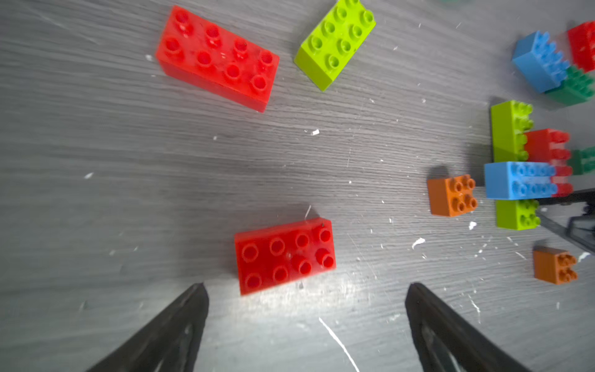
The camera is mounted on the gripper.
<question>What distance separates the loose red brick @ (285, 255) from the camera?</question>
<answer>127 mm</answer>
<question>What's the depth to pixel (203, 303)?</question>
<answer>89 mm</answer>
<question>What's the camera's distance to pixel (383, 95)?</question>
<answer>184 mm</answer>
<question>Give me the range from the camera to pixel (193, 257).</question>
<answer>128 mm</answer>
